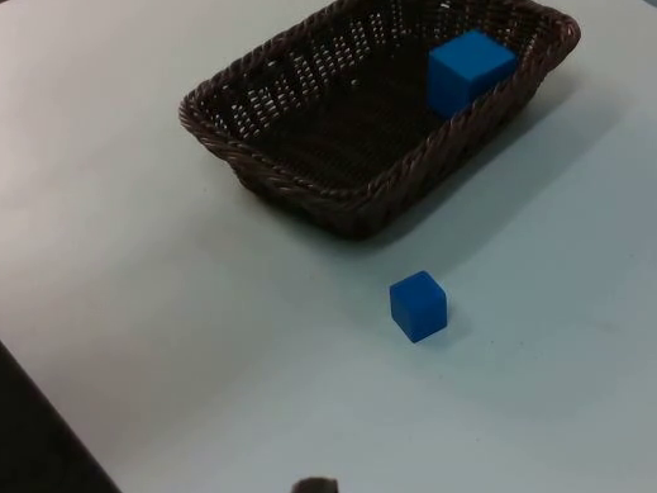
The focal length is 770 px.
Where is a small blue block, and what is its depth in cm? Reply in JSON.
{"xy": [467, 65], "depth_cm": 59.5}
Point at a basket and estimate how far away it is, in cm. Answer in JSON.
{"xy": [320, 122], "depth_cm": 65.1}
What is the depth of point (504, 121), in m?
0.622
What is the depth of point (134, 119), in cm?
68.6
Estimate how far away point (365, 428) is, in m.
0.459
